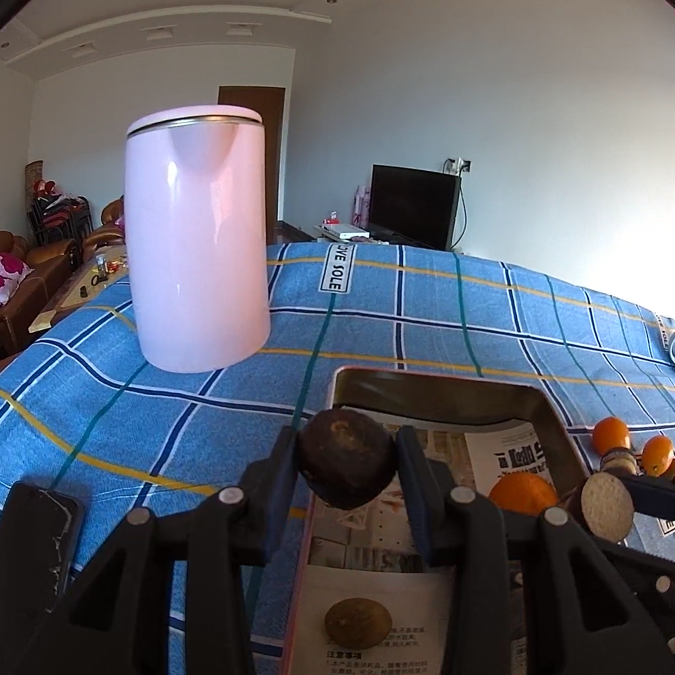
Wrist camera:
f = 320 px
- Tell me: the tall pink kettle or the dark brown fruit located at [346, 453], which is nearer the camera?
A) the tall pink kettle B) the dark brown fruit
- B
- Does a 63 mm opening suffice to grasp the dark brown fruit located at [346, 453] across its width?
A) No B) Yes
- B
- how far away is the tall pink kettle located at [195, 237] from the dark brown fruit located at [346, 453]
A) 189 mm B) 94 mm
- A
